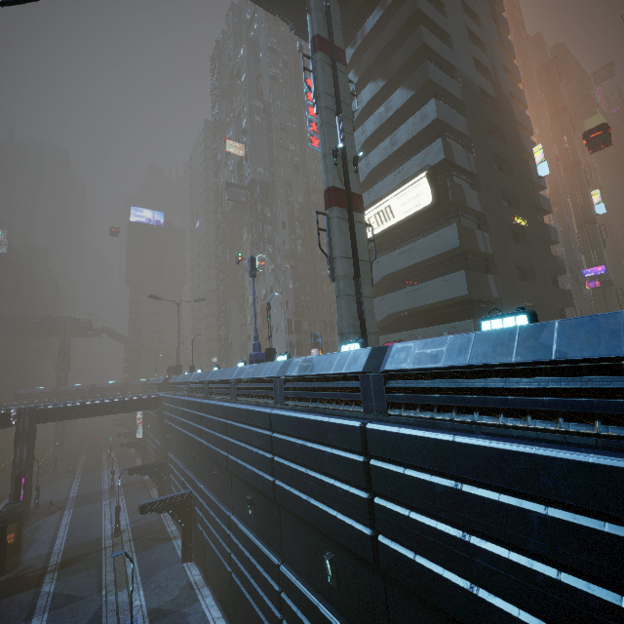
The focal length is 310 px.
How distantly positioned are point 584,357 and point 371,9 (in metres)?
31.1

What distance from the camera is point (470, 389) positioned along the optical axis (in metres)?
6.97

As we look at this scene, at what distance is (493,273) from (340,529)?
18.7m

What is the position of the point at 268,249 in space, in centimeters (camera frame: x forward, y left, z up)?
(4753, 661, 958)

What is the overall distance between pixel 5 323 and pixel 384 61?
3637 inches

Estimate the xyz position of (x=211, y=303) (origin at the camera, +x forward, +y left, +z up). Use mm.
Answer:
(76688, 24804, 2037)

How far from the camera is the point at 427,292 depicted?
2072 centimetres

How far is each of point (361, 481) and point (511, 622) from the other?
3.97 meters

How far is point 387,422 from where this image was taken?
8609 millimetres

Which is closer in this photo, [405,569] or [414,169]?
[405,569]

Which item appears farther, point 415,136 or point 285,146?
point 285,146

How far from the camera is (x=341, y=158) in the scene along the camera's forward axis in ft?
52.5

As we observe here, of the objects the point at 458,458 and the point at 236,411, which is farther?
the point at 236,411

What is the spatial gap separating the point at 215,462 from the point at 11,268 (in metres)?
94.0

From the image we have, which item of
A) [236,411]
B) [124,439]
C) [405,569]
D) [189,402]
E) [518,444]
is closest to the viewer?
[518,444]

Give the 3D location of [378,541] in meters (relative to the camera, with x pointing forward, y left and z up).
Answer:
(8.16, -1.75, -6.01)

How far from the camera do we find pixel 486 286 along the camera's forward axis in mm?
19703

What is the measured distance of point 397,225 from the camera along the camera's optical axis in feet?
73.7

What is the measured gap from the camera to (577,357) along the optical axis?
529cm

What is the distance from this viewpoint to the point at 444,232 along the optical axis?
19.8 m

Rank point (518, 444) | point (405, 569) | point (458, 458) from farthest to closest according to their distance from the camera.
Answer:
point (405, 569) → point (458, 458) → point (518, 444)

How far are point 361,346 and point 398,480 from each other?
515 cm

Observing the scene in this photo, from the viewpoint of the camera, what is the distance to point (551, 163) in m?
43.7
